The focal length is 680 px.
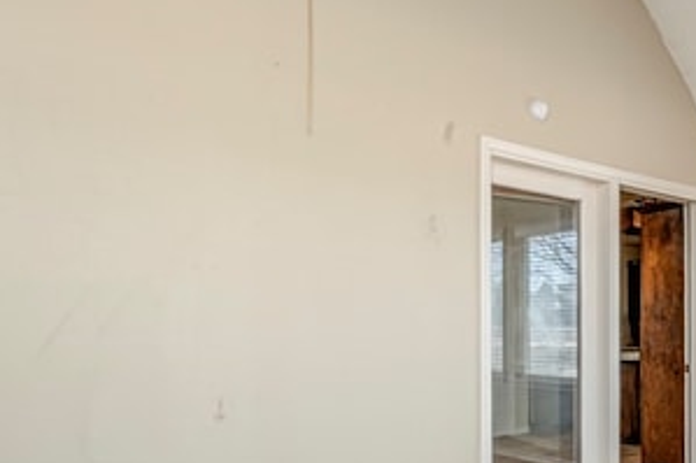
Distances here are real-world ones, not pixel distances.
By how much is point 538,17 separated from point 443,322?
5.70 feet

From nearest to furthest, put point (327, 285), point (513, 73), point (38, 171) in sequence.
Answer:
point (38, 171), point (327, 285), point (513, 73)

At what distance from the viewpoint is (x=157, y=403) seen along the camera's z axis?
2534mm

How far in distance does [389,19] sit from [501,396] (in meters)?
1.88

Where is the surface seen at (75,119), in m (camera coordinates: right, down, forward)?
(-0.84, -0.34, 2.53)

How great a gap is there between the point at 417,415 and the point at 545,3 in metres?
2.29

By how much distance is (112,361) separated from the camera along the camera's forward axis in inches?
97.7

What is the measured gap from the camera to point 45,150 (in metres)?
2.48

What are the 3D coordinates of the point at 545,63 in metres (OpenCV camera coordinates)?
(1.07, -0.89, 3.65)

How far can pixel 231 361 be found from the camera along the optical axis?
267 cm

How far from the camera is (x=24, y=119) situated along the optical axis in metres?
2.46

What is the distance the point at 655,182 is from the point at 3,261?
3410 millimetres

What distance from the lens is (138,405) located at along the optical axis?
8.21ft

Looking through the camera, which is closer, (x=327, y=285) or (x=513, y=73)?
(x=327, y=285)

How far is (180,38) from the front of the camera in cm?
272

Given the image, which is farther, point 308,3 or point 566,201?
point 566,201

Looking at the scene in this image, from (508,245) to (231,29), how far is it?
5.44 feet

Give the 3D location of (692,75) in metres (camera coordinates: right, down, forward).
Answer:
(2.27, -1.04, 4.29)

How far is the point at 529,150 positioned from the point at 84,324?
7.20ft

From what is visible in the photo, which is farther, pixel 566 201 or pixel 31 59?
pixel 566 201

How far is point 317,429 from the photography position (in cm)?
281

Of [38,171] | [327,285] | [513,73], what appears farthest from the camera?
[513,73]

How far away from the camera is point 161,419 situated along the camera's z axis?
8.32ft
